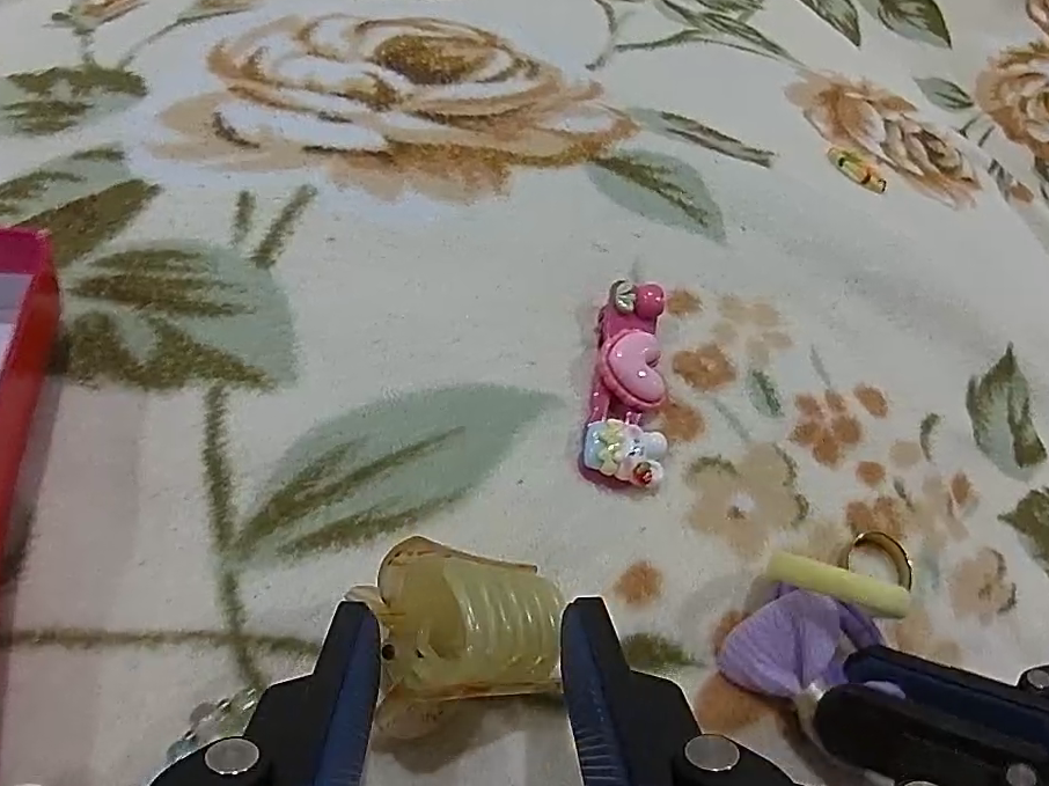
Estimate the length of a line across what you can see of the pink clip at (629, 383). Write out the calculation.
Physical span ≈ 1.9 cm
Opposite edges: (593, 378), (664, 388)
Span in the image = √((664 - 593)² + (388 - 378)²) = 72 px
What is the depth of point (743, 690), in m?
0.147
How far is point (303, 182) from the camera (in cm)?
19.7
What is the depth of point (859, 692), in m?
0.128
